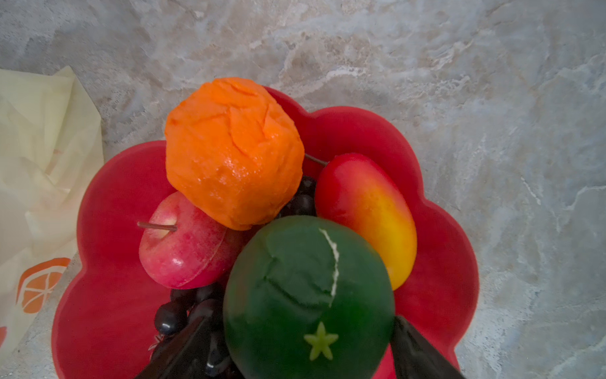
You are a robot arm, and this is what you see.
Would you say pixel (72, 90) sits under 0.4 m away from the camera? Format: JSON
=> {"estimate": true}
What is the depth value of pixel (349, 100)? Give it in meters. Format: JSON
=> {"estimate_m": 0.197}
How long would a straight line from pixel (437, 134) to pixel (190, 154) be? Give it in meters. Format: JSON
=> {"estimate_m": 0.196}
Let me check the distance from pixel (284, 355) to pixel (421, 34). Give it in meters. Format: JSON
=> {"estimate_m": 0.247}
I need the depth offset of pixel (437, 134) relative to pixel (150, 151), please. Give it in meters. Format: JSON
=> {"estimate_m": 0.061}
Please compare pixel (421, 34) and pixel (190, 154) and say which is nearer to the camera. Format: JSON
=> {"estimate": "pixel (190, 154)"}
